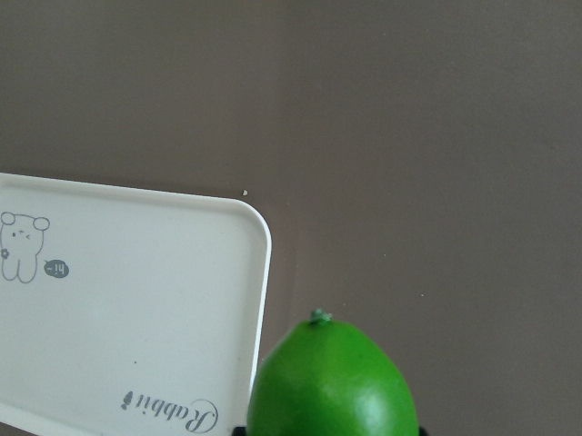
i need the depth for pixel x=236, y=178
=> Its depth is about 0.331 meters.
I need the actual distance from pixel x=435, y=39 to pixel x=349, y=53, not the on-screen one.
=> About 0.060 meters apart.
Estimate the camera's range to pixel x=435, y=39.
=> Somewhere near 0.293 meters.
Please compute the straight-line distance between pixel x=374, y=265 and pixel x=153, y=310.
=> They're about 0.184 meters apart.
